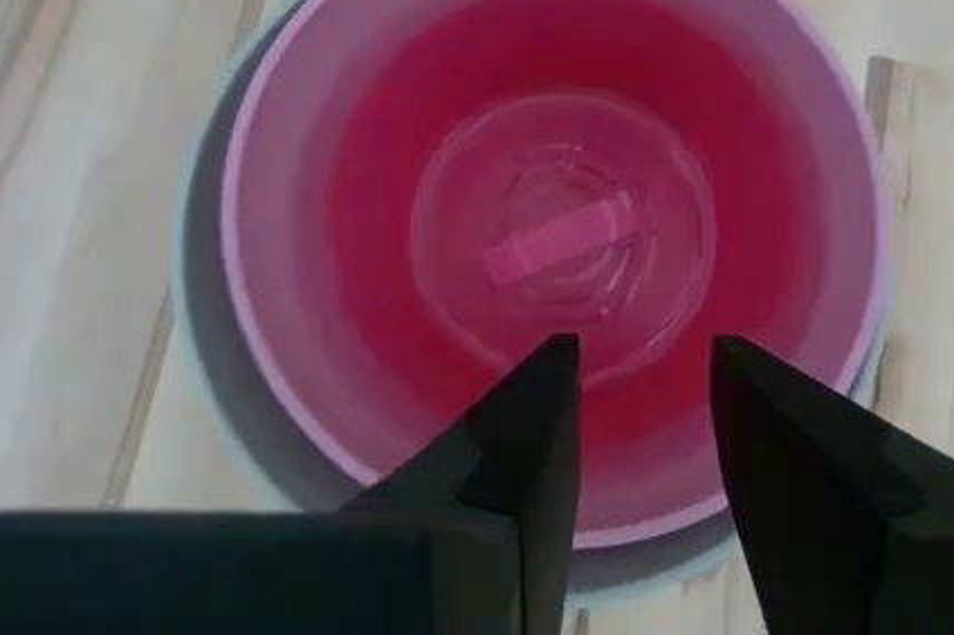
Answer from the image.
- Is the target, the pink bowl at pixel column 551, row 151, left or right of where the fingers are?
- Left
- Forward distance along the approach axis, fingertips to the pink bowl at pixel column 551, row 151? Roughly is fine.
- 5 inches
